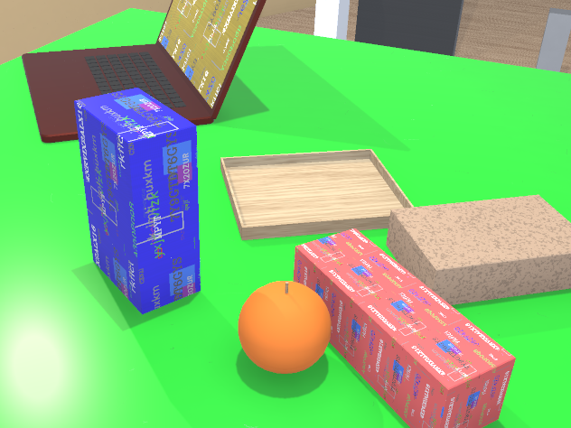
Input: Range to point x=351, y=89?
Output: 116.0 cm
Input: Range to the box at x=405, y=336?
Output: 52.9 cm
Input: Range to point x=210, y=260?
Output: 71.9 cm
